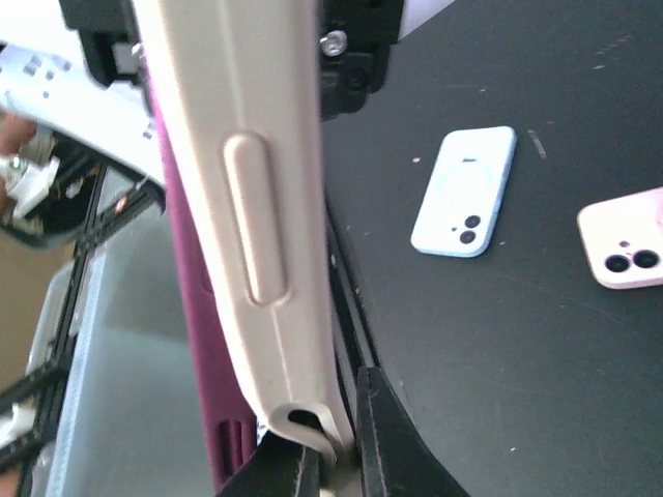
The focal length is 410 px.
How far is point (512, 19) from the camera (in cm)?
50.9
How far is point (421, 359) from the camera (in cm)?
36.2
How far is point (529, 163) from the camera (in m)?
0.397
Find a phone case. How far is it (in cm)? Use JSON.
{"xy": [457, 217], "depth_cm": 39.8}
